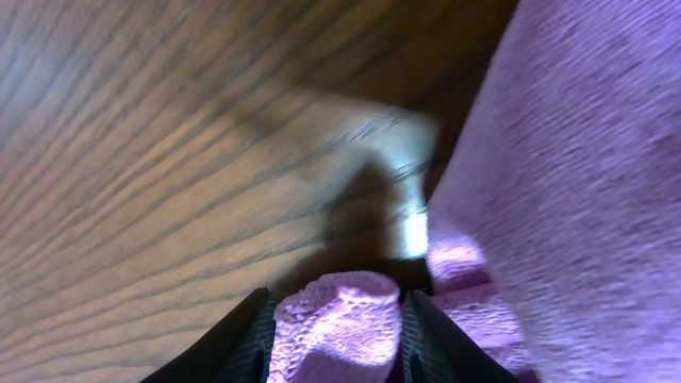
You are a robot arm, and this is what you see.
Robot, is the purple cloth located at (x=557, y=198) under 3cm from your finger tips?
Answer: No.
